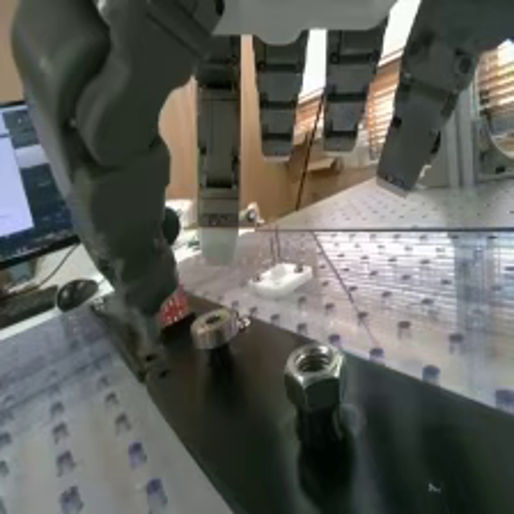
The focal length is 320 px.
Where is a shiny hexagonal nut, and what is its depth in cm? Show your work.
Pixel: (315, 372)
Opposite edges: (285, 378), (345, 378)
Span in pixels = 345 - 285 = 60 px
Physical span ≈ 1.9 cm
Distance = focal length * physical span / span in pixels = 320 * 1.9 / 60 = 10.1 cm
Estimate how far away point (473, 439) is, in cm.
8.8
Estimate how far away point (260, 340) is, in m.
0.167
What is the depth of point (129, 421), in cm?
14.7
